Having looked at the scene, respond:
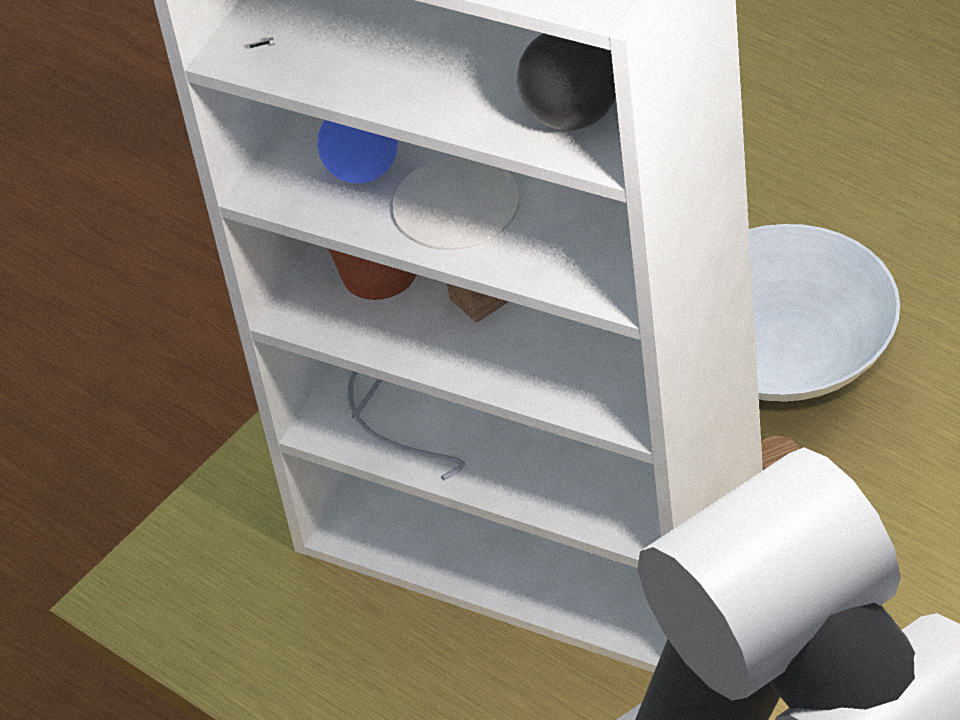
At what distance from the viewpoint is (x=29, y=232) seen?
3.97 meters

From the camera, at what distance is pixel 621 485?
2.19 meters

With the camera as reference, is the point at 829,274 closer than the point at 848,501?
No

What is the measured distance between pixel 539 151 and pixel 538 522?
1.303 feet

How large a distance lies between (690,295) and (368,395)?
38.0 cm

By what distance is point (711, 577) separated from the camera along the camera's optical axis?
5.309ft

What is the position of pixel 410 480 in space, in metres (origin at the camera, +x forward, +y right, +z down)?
(2.217, -0.053, 0.092)

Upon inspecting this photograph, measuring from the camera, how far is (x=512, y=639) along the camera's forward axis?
2.28 m

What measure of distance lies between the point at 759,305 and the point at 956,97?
1.018ft

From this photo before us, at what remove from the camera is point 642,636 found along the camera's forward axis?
7.408 ft

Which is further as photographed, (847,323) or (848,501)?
(847,323)

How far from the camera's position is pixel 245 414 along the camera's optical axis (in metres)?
3.70

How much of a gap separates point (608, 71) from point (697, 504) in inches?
16.23

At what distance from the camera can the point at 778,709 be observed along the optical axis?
221.2 centimetres

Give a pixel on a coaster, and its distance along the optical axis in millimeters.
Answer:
[455, 203], 2031 millimeters

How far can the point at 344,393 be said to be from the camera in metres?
2.28

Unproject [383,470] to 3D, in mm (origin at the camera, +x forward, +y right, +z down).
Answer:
(2226, -74, 85)

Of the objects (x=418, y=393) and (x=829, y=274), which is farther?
(x=829, y=274)
